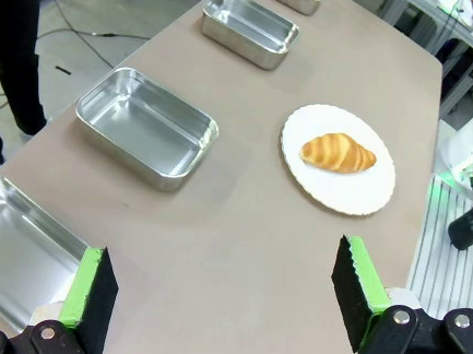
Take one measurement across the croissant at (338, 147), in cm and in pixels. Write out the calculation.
Physical size ~ 6.6 cm
Endpoints: (338, 132), (338, 172)
Apparent size = 172 - 132 = 40 px
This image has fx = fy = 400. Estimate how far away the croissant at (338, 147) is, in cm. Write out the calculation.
Distance = focal length * physical size / apparent size = 400 * 6.6 / 40 = 66.0 cm
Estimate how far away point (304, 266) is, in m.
0.528
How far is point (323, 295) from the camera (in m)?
0.508
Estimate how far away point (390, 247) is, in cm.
58.0
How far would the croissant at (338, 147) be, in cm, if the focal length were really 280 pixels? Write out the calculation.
Distance = focal length * physical size / apparent size = 280 * 6.6 / 40 = 46.2 cm
